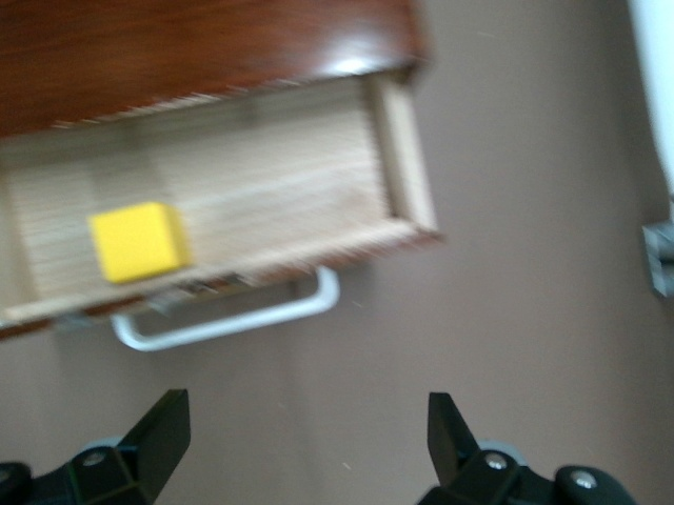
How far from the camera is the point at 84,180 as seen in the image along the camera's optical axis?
32.6 cm

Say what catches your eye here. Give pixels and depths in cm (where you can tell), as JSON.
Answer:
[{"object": "handle", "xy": [226, 321]}, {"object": "yellow block", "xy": [140, 242], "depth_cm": 28.0}]

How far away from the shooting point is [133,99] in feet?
0.81

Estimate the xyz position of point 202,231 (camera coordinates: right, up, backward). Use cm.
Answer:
(-11.3, 1.8, -33.5)

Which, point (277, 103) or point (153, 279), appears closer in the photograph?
point (153, 279)

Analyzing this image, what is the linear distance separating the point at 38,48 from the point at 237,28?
118mm

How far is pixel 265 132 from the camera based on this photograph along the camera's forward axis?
0.34 m

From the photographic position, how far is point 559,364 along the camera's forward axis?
49.1 cm

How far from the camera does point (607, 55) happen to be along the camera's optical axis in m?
0.49

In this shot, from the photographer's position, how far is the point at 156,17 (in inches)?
9.75

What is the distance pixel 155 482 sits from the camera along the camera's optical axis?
121mm

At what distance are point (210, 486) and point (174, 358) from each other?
5.95 inches

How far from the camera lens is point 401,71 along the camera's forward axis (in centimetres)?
28.5

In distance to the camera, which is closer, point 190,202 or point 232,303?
point 190,202

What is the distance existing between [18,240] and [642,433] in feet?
2.29

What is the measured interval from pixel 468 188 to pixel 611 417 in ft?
1.10

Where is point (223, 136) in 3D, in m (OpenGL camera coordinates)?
(-0.095, 0.097, -0.335)

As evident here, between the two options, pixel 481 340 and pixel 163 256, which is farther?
pixel 481 340
